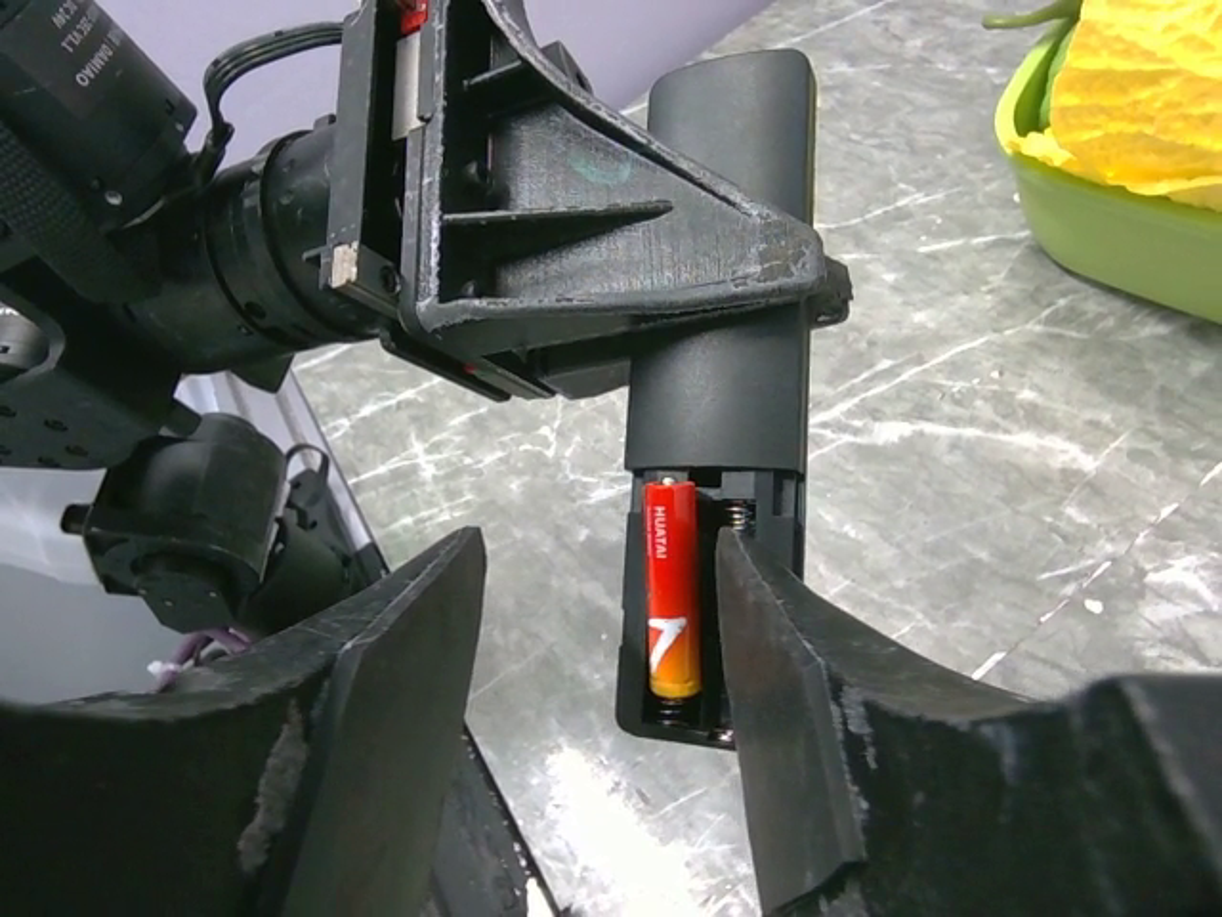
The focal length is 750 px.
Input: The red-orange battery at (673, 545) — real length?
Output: 4.1 centimeters
